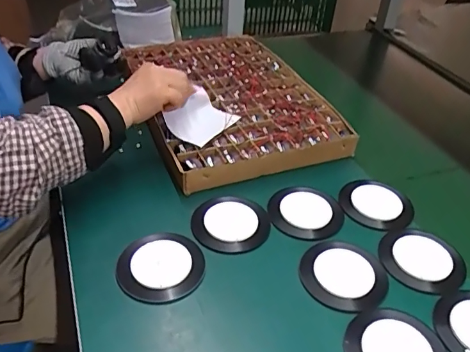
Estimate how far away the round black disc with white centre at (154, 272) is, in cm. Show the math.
Edges: (115, 268), (205, 268)
True size ≈ 10.4 cm
Apparent size = 205 − 115 = 90 px
Focal length ≈ 450 px
Depth = focal length × true size / apparent size = 450 × 10.4 / 90 = 52.0 cm
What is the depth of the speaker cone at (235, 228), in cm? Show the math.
Edges: (190, 225), (270, 225)
True size ≈ 10.4 cm
Apparent size = 270 − 190 = 80 px
Depth = focal length × true size / apparent size = 450 × 10.4 / 80 = 58.5 cm
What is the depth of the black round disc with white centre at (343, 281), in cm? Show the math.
Edges: (299, 276), (387, 276)
True size ≈ 10.3 cm
Apparent size = 387 − 299 = 88 px
Depth = focal length × true size / apparent size = 450 × 10.3 / 88 = 52.7 cm
